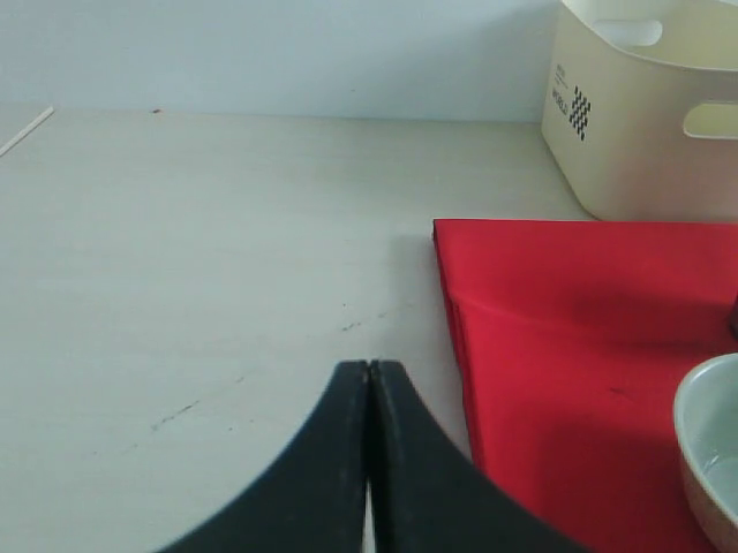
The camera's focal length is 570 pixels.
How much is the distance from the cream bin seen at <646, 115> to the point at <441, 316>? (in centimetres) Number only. 22.3
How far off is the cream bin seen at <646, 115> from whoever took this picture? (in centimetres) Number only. 43.6
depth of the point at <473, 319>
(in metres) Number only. 0.366
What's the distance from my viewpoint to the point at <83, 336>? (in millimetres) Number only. 369
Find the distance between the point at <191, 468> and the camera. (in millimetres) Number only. 294
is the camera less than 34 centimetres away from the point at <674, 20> no
